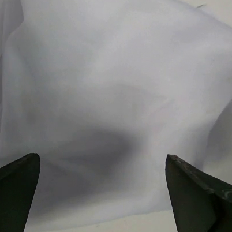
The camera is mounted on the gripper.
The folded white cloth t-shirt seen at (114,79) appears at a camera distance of 0.19 metres.
